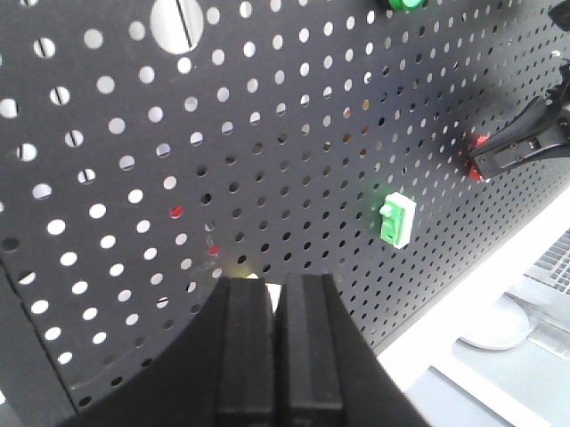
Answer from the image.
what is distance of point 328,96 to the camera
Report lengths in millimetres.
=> About 237 millimetres.
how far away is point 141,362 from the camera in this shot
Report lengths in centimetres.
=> About 22.9 centimetres.
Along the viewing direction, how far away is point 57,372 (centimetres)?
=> About 20.1 centimetres.
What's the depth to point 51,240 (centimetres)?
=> About 17.6 centimetres.
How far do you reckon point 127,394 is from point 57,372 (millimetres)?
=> About 163 millimetres.
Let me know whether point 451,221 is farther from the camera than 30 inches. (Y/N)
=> N.
